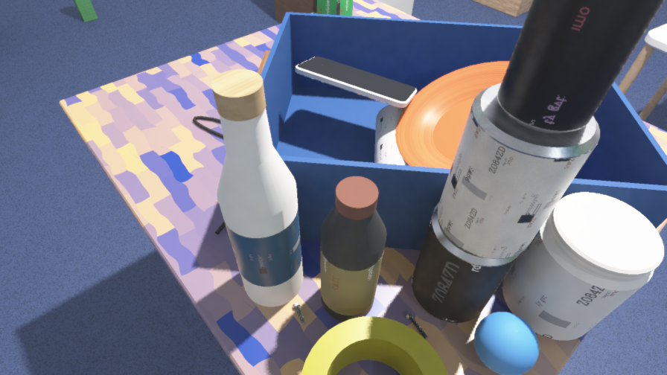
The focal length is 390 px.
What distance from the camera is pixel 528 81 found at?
0.21 m

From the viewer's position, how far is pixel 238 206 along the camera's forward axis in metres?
0.28

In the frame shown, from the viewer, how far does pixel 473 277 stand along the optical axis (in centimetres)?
31.0

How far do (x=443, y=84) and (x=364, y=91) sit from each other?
10.9 centimetres

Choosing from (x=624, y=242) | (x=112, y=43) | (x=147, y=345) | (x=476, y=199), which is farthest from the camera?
(x=112, y=43)

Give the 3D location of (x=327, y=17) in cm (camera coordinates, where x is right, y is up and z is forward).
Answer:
(-0.9, 23.7, 54.8)

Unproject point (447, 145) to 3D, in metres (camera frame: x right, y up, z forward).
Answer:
(0.133, 0.049, 0.456)

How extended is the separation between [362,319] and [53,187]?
4.430 ft

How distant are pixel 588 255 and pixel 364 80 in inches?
12.47

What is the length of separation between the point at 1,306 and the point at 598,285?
1290mm

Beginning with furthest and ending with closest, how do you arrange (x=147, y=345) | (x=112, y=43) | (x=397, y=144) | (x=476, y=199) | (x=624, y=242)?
(x=112, y=43)
(x=147, y=345)
(x=397, y=144)
(x=624, y=242)
(x=476, y=199)

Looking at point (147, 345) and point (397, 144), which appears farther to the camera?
point (147, 345)

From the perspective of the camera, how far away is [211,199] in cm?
47.4

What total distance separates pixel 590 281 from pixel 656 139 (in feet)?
1.35

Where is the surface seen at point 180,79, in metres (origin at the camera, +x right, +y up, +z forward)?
(-0.253, 0.179, 0.650)

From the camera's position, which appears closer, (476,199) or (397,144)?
(476,199)

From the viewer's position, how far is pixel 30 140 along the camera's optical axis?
144.3cm

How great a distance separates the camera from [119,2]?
2.26 meters

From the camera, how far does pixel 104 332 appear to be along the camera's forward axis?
3.175 feet

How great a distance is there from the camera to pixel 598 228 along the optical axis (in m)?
0.30

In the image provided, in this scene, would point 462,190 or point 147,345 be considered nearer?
point 462,190

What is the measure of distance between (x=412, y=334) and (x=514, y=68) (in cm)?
21.3

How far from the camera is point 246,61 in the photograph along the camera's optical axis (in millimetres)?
692
